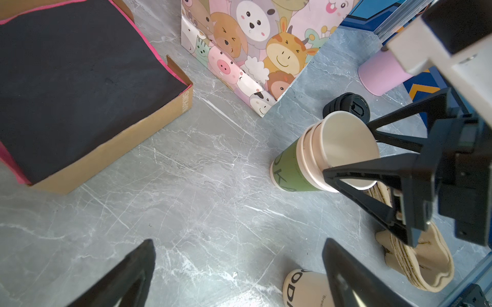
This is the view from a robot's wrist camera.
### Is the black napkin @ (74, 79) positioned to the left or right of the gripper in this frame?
I'd say left.

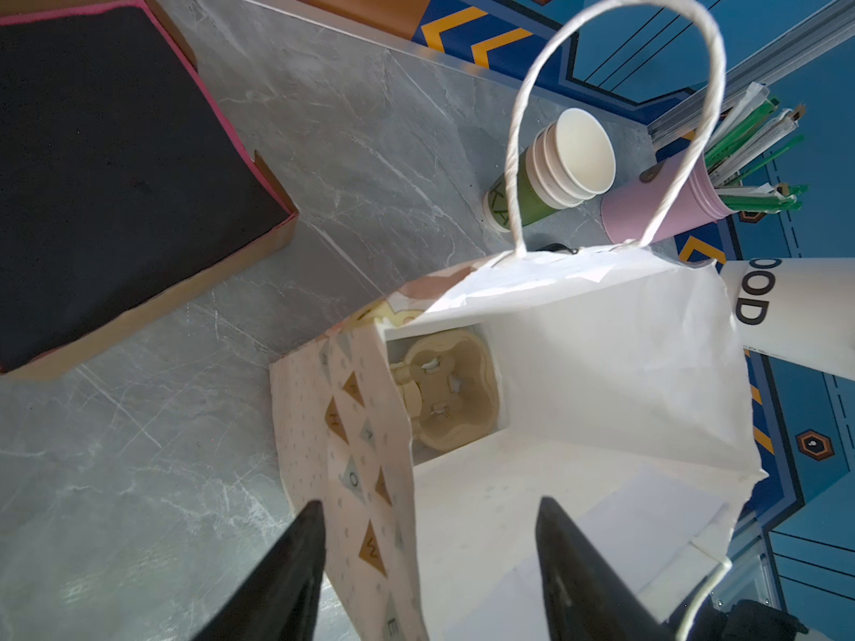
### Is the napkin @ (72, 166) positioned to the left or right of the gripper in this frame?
I'd say left.

